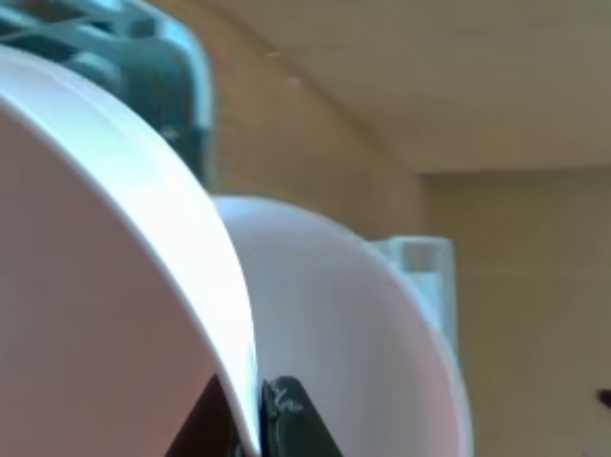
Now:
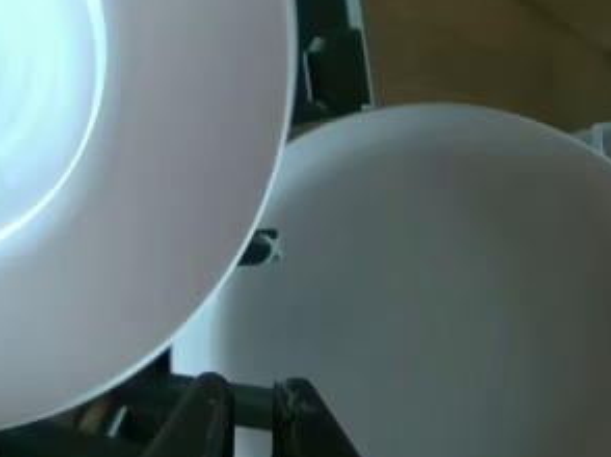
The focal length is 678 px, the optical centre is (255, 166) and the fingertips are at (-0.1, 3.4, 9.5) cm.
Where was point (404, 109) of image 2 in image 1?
[236, 200]
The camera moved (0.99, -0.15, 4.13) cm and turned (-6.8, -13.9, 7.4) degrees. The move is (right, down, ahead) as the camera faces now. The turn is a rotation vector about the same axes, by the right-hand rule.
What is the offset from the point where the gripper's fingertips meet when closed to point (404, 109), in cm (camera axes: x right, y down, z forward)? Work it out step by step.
In image 1: (236, 200)
Lens distortion: small
With the camera's turn undone = (236, 200) rotated by (6.8, 13.9, -7.4) degrees = (402, 110)
Disparity in x = 402 - 404 = -2 px, too small to triangulate
Depth by eye: about 21.6 cm
Right of the camera = (x - centre x) * depth / focal length = (404 - 255) * 21.6 / 678 = 4.7 cm
Down from the camera = (y - centre y) * depth / focal length = (109 - 166) * 21.6 / 678 = -1.8 cm
Offset = (right, down, depth) - fingertips = (4.7, -1.8, 21.6) - (-0.1, 3.4, 9.5) = (4.8, -5.2, 12.1) cm
Would the fingertips close on that exact spot? no
